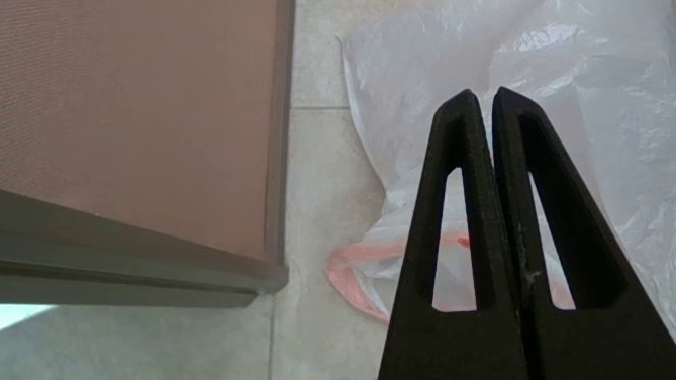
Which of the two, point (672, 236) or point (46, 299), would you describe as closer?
point (46, 299)

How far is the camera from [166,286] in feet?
1.406

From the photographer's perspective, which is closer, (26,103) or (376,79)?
(26,103)

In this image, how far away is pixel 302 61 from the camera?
74.5 centimetres

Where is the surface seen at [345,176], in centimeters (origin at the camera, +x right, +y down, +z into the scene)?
(0.8, -1.4, 70.6)

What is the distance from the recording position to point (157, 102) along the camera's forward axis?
410 millimetres

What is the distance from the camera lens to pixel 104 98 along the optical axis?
1.136 feet

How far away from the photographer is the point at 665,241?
0.564 metres

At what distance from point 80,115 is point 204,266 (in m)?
0.143

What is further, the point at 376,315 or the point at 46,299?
the point at 376,315

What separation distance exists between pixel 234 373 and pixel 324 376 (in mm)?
87

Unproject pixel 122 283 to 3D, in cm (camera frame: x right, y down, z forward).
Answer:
(-11.6, 5.0, 38.5)

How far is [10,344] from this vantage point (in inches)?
27.93

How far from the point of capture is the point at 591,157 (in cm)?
53.9

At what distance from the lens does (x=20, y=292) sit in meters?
0.330

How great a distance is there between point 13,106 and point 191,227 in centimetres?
19.3

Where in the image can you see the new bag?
(554, 103)

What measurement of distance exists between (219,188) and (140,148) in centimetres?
13.3
